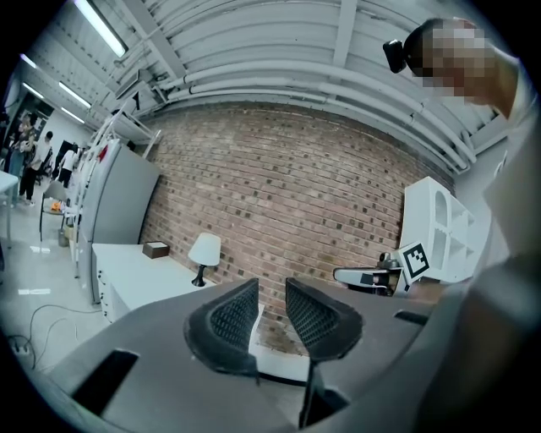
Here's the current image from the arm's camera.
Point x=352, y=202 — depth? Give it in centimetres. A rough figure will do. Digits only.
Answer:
85
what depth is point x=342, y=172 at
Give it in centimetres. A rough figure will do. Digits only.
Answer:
90
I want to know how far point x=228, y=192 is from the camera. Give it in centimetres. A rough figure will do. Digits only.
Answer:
98
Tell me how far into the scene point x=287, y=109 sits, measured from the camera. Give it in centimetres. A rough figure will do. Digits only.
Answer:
107
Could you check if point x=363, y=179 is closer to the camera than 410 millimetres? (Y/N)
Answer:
N
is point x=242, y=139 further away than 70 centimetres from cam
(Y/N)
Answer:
Y
